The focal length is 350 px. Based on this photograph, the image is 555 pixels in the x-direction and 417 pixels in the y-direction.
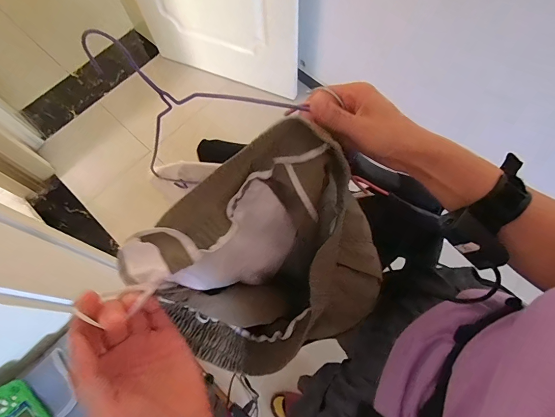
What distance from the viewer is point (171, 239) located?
0.298m

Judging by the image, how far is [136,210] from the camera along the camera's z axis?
1.676 m

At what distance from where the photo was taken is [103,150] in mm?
1858

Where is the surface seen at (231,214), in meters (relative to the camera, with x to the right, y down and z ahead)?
(-0.043, 0.006, 0.324)

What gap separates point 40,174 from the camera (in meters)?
1.677

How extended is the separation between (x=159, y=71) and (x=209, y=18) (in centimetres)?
40.5

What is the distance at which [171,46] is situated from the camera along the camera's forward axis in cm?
184.7

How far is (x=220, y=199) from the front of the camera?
319mm

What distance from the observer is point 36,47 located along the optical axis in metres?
2.224

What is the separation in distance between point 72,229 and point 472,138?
1812mm

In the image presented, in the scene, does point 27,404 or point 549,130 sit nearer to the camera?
point 27,404

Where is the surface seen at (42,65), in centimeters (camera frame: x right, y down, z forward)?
(-151.7, -92.0, 224.5)

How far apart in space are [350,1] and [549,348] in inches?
57.91

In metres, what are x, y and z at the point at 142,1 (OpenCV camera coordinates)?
(-0.636, -0.974, 1.640)

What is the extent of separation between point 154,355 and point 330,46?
1.576m

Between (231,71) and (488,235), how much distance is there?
1746mm

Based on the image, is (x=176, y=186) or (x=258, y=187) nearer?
(x=258, y=187)

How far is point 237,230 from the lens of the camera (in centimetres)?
32.4

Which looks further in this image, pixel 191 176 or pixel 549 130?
pixel 549 130

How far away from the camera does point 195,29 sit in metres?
1.683

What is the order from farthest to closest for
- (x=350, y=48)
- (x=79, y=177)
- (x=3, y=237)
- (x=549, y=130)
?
(x=79, y=177)
(x=350, y=48)
(x=549, y=130)
(x=3, y=237)

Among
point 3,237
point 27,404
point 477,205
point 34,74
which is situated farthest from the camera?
point 34,74

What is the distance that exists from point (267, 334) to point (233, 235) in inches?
8.16
